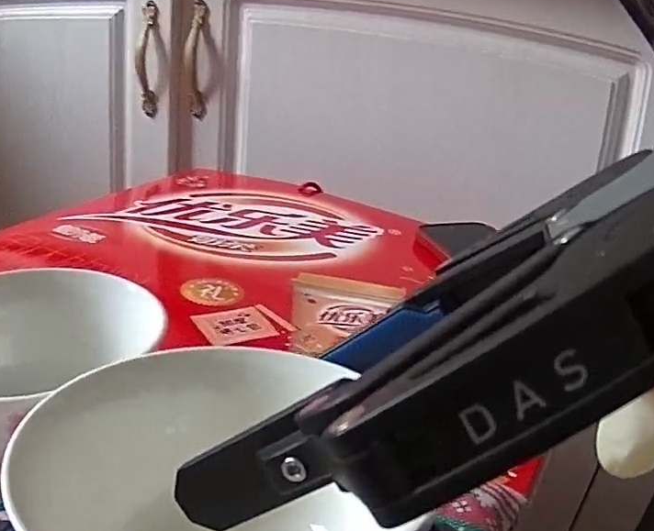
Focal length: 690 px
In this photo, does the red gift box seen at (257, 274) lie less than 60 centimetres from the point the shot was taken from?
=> yes
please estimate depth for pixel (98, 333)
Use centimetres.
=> 27.9 centimetres
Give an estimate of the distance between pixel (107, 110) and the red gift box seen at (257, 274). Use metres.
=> 0.487 metres
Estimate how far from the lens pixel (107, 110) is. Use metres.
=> 0.839 metres
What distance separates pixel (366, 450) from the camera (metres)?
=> 0.104 metres
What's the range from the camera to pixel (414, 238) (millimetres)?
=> 573 millimetres
